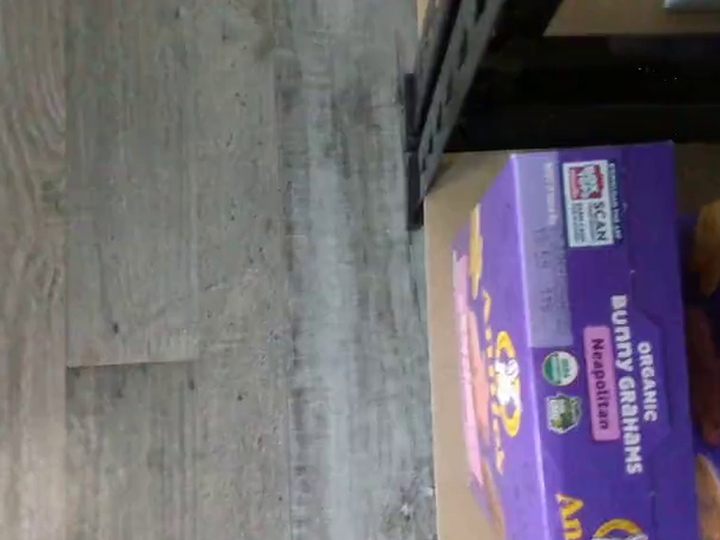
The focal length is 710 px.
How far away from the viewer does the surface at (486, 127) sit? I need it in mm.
378 millimeters.

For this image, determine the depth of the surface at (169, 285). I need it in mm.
474 millimeters.

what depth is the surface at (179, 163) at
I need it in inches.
19.1 inches.

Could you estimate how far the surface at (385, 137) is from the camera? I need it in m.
0.491 meters.

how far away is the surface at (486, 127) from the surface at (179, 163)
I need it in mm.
217 millimeters.

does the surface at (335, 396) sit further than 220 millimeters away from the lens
Yes.

